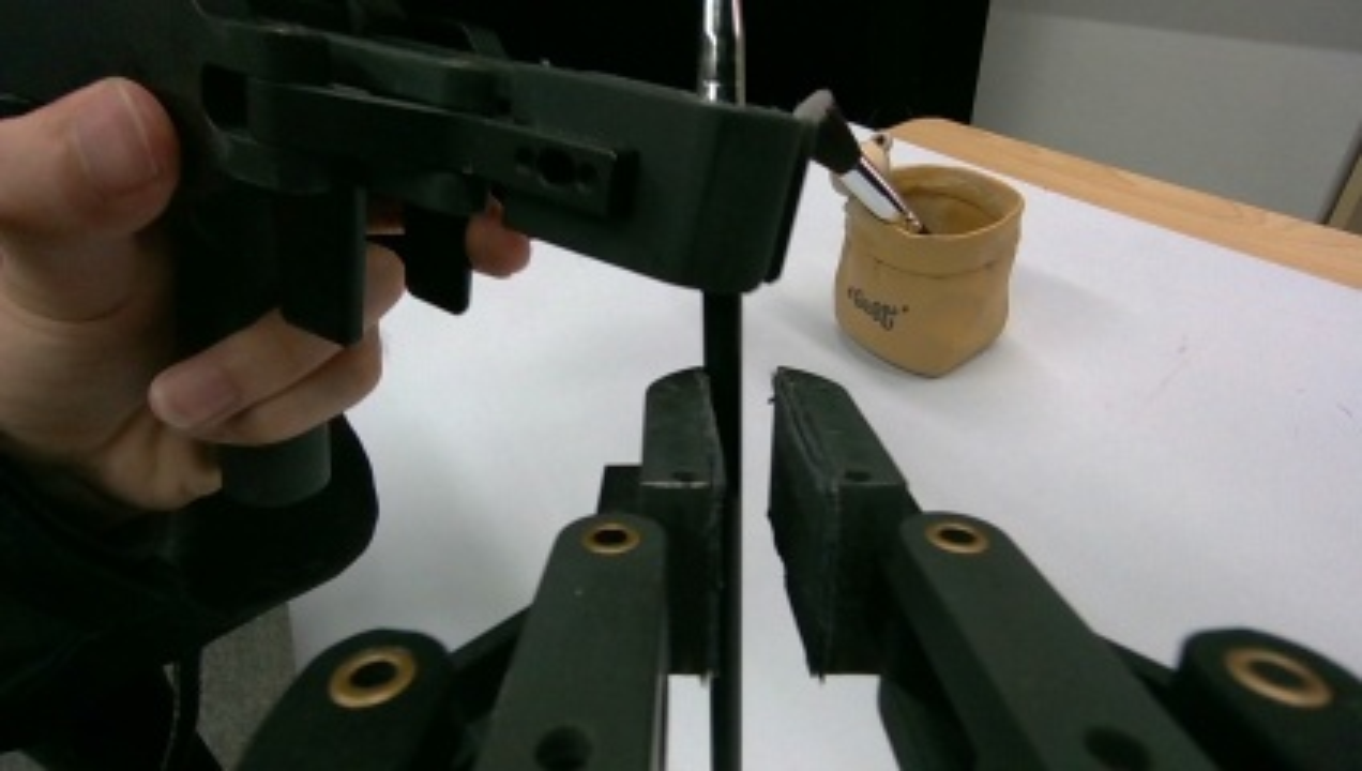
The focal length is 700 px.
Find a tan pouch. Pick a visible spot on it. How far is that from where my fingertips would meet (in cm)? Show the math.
Where the fingertips would meet: pixel (735, 425), depth ≈ 11.2 cm
Tan pouch: pixel (920, 281), depth ≈ 30.9 cm
Forward = object depth - fingertip depth = 30.9 - 11.2 = 19.7 cm
Right of the fingertips ≈ 9.8 cm
Down from the fingertips ≈ -5.2 cm
Total distance = sqrt(forward^2 + right^2 + down^2) = sqrt(19.7^2 + 9.8^2 + (-5.2)^2) = 22.6 cm
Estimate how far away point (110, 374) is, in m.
0.148
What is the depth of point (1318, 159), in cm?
114.0
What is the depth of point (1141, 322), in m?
0.348
